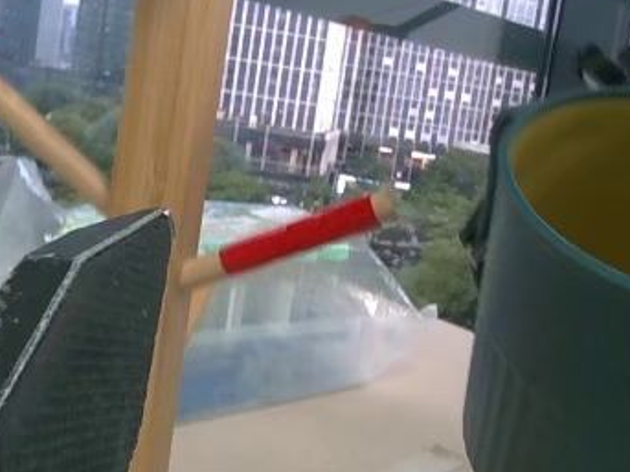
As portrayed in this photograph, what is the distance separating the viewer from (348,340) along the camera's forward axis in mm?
577

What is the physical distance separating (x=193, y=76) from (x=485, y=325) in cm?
10.4

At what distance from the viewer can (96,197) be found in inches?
8.67

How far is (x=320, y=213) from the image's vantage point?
0.656 ft

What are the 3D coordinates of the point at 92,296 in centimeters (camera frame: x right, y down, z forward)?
(-2.2, 0.6, 7.4)

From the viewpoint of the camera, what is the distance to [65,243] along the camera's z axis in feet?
0.262

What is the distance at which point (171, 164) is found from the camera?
20.5 cm

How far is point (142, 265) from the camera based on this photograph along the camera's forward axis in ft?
0.296

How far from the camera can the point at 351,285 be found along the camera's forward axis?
0.576m

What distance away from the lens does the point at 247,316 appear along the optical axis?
1.647 ft

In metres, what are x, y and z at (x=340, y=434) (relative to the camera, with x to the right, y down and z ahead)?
(0.019, 0.140, 0.523)

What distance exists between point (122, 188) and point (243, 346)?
0.303 meters

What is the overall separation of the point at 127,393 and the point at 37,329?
22 millimetres

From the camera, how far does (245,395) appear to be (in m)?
0.519

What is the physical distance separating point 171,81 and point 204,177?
0.096ft

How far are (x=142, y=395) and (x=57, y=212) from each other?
1.393 ft

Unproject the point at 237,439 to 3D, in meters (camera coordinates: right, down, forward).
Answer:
(-0.050, 0.133, 0.490)
